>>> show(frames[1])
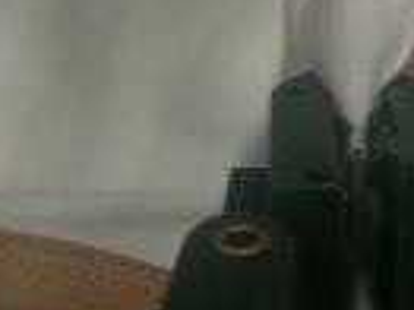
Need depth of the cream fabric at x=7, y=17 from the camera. approx. 12.1 cm
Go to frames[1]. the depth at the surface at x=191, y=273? approx. 6.7 cm
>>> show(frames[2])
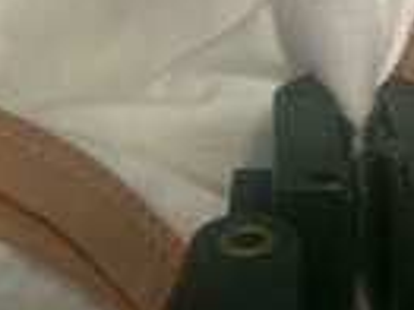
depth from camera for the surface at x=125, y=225 approx. 11.4 cm
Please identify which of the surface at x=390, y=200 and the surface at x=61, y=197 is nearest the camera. the surface at x=390, y=200
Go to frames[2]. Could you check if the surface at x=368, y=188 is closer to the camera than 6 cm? no
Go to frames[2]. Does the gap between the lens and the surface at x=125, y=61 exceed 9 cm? yes
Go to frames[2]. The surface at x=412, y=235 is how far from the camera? approx. 7.7 cm
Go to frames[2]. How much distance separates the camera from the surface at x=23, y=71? approx. 16.5 cm
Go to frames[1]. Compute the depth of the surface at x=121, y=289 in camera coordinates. approx. 9.1 cm
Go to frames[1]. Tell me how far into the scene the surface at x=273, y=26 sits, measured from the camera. approx. 11.1 cm
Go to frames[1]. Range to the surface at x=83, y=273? approx. 9.2 cm
